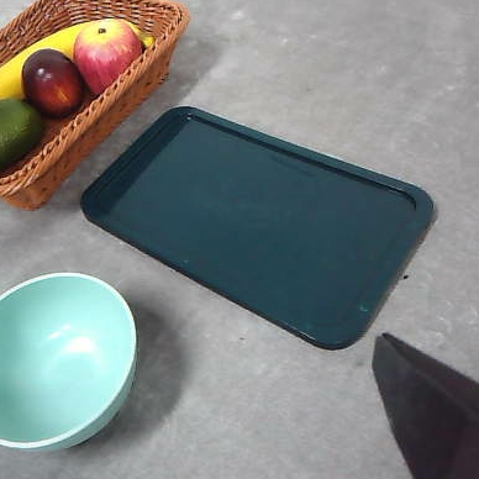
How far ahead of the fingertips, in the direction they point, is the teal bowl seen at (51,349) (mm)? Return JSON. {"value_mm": 243}
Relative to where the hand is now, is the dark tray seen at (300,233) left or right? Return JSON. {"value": "right"}
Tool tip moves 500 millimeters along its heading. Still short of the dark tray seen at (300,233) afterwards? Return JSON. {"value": false}
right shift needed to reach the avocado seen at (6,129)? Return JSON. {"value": false}
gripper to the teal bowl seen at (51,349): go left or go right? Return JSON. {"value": "left"}
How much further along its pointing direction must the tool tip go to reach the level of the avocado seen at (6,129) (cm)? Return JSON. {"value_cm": 41}
